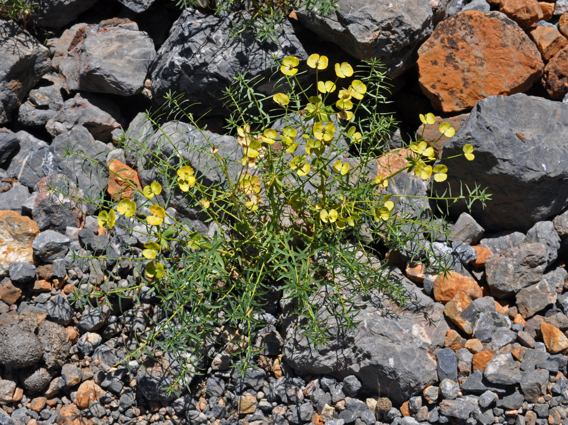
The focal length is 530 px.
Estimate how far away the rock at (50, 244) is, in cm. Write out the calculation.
Opposite edges: (32, 245), (68, 245)
Physical size ≈ 19.4 cm
Apparent size = 68 - 32 = 36 px
Distance = focal length * physical size / apparent size = 530 * 19.4 / 36 = 285.6 cm
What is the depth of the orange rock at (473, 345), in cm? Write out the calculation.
Opposite edges: (464, 346), (483, 346)
Physical size ≈ 9.0 cm
Apparent size = 483 - 464 = 19 px
Distance = focal length * physical size / apparent size = 530 * 9.0 / 19 = 251.1 cm
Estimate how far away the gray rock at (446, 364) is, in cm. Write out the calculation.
Opposite edges: (446, 347), (448, 378)
Physical size ≈ 14.9 cm
Apparent size = sqrt((448 - 446)^2 + (378 - 347)^2) = 31 px
Distance = focal length * physical size / apparent size = 530 * 14.9 / 31 = 254.7 cm
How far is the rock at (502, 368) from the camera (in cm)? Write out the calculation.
Opposite edges: (484, 375), (521, 375)
Physical size ≈ 17.4 cm
Apparent size = 521 - 484 = 37 px
Distance = focal length * physical size / apparent size = 530 * 17.4 / 37 = 249.2 cm
